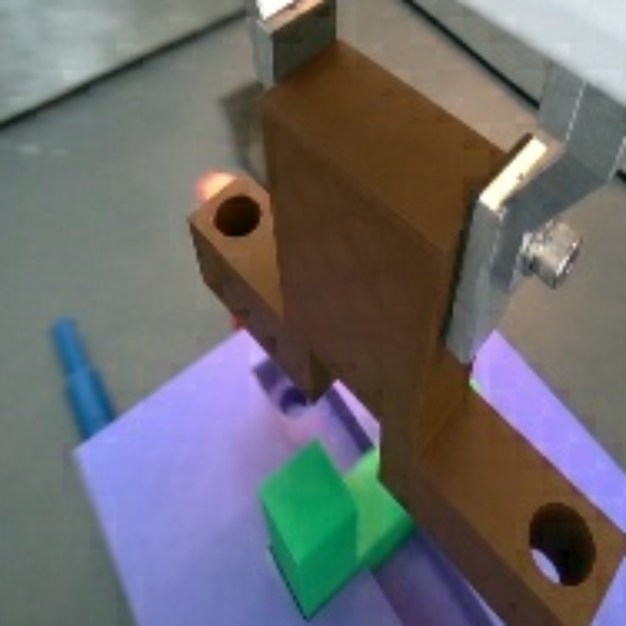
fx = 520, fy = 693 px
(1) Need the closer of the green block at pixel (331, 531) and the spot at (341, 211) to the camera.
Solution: It looks like the spot at (341, 211) is nearer.
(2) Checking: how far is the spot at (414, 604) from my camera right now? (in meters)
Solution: Around 0.256 m.
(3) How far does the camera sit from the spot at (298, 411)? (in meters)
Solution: I'd say 0.326 m.
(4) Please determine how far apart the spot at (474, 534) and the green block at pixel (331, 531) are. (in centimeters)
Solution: Estimated: 6.2 cm.
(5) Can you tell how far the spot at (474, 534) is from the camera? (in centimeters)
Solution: 15.7 cm or so.
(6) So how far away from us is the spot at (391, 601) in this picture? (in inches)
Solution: Looks like 10.2 in.
